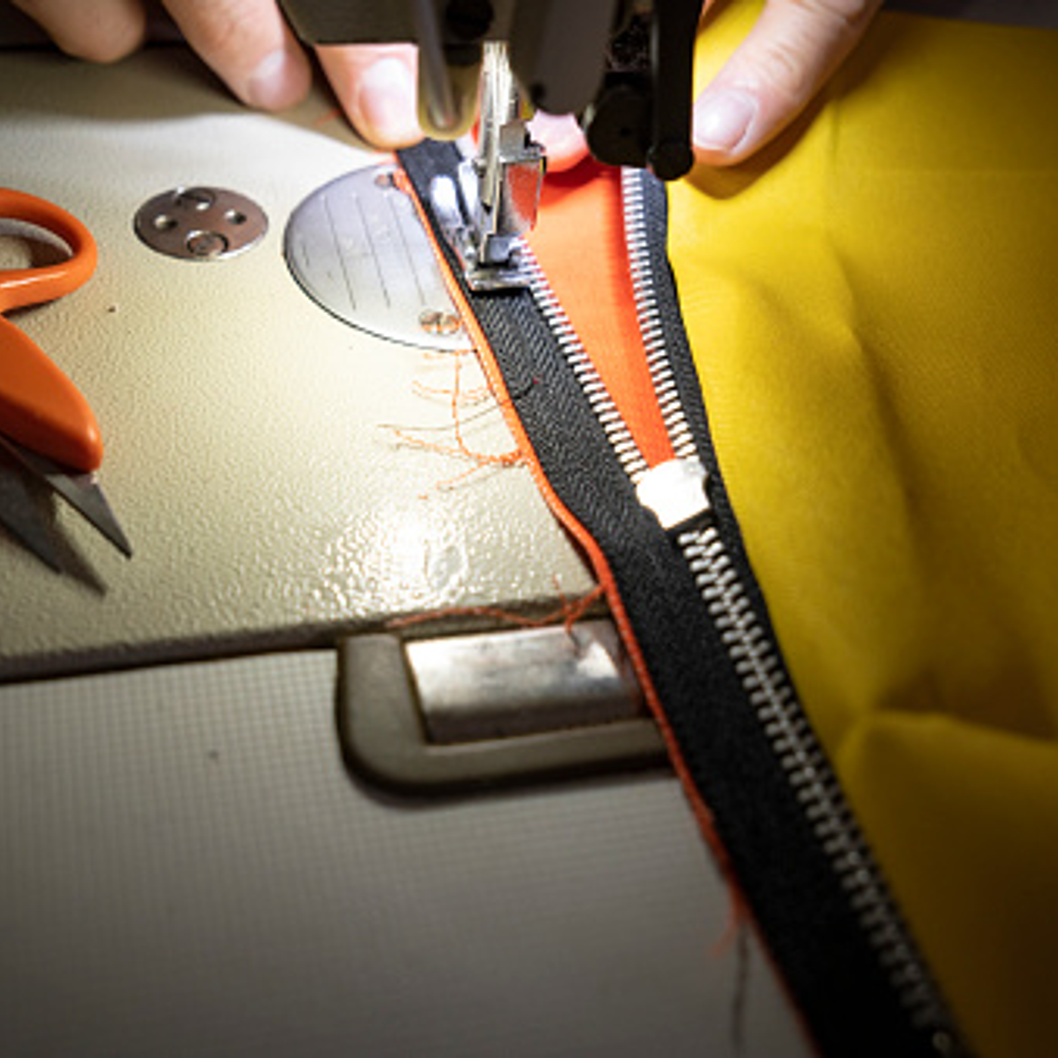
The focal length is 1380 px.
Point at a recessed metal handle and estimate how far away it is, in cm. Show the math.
Pixel: (491, 710)
Edge pixels: (335, 710), (644, 706)
Span in the image = √((644 - 335)² + (710 - 706)²) = 309 px
Real span ≈ 5.1 cm
Distance = focal length · real span / span in the image = 1380 · 5.1 / 309 = 22.8 cm
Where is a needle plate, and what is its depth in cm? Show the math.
Pixel: (372, 260)
Edge pixels: (313, 191), (447, 347)
Span in the image = √((447 - 313)² + (347 - 191)²) = 206 px
Real span ≈ 4.4 cm
Distance = focal length · real span / span in the image = 1380 · 4.4 / 206 = 29.5 cm
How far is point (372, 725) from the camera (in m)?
0.222
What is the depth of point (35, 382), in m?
0.239
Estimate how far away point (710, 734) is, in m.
0.224
